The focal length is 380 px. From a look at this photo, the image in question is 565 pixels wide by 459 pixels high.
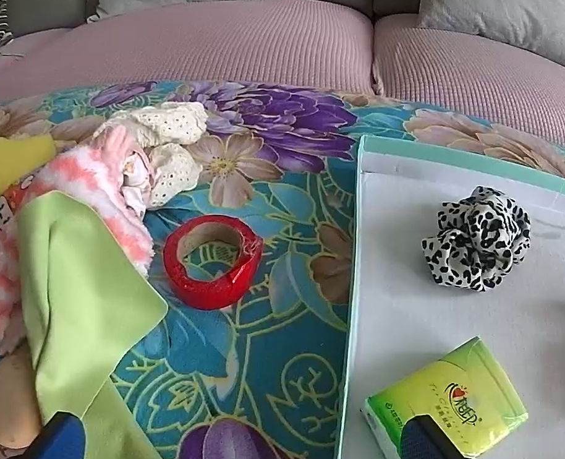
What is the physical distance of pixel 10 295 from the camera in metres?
0.17

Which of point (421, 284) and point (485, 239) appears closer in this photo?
point (485, 239)

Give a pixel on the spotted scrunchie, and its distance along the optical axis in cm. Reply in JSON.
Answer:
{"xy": [476, 238], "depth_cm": 18.1}

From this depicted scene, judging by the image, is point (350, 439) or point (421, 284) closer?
point (350, 439)

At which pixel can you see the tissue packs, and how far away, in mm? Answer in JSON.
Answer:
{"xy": [448, 406], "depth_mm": 130}

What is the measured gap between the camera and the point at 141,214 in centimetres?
21.7

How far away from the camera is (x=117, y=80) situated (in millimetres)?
437

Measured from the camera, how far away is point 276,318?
0.616 ft

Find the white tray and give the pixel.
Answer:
(363, 190)

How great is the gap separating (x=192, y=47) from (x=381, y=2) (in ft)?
1.85

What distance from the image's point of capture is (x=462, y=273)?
0.18m

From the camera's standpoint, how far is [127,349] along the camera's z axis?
17.5 centimetres

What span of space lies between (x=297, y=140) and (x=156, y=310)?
0.595 feet

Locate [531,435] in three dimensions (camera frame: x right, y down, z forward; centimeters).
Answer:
(12.8, 9.1, 13.7)

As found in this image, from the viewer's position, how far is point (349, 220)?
0.24 meters

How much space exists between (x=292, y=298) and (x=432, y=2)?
27.14 inches

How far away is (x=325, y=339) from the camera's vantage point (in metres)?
0.18

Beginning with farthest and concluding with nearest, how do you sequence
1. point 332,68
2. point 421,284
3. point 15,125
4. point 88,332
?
point 332,68 > point 15,125 > point 421,284 > point 88,332

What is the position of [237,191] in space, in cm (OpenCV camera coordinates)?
(-3.0, -2.6, 25.6)

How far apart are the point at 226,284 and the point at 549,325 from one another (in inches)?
7.42
